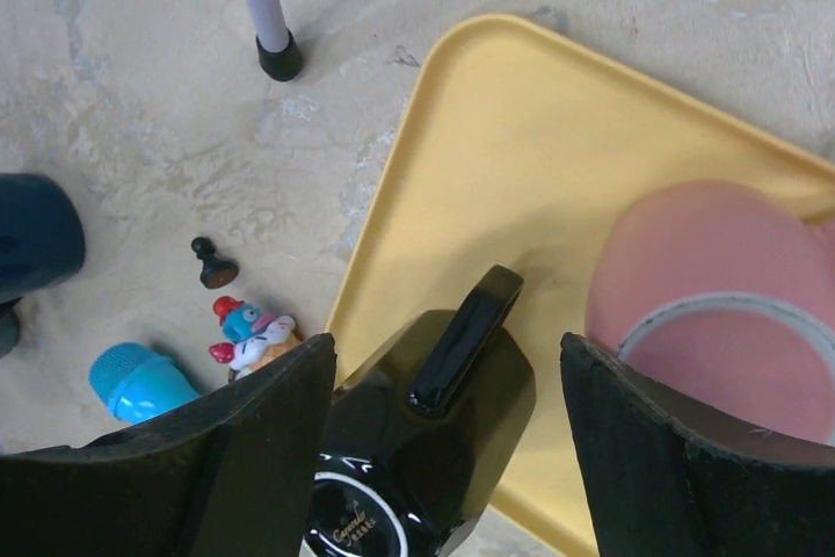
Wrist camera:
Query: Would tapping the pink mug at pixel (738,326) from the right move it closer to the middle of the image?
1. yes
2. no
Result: 1
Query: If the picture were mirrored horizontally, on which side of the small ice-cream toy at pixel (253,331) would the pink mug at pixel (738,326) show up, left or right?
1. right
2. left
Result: 2
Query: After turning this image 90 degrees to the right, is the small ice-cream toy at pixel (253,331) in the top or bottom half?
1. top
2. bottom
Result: 1
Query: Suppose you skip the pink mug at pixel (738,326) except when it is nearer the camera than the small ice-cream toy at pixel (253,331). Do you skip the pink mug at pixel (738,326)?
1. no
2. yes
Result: 1
